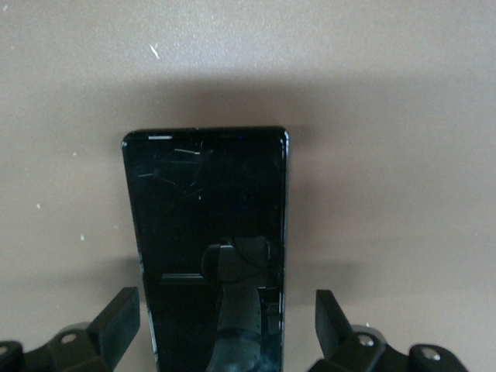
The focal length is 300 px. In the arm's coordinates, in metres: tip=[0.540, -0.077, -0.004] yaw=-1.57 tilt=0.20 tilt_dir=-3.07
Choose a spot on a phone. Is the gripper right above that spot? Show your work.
Phone: pixel (204, 224)
Going straight down, the gripper lands at: (230, 296)
Gap right in the image ≈ -0.009 m
Gap up in the image ≈ 0.053 m
Image right, in the arm's axes = (cos(yaw), sin(yaw)) = (cos(-1.57), sin(-1.57)) = (0.001, -1.000)
Image up, in the arm's axes = (-sin(yaw), cos(yaw)) = (1.000, 0.001)
Move = gap right * image right + gap up * image up = -0.009 * (0.001, -1.000) + 0.053 * (1.000, 0.001) = (0.053, 0.009) m
New position = tip + move = (0.540, -0.077) + (0.053, 0.009) = (0.593, -0.068) m
Distance to move = sqrt(0.053^2 + 0.009^2) = 0.054 m
Lined up (within 0.02 m)? 0.054 >= 0.02, so no
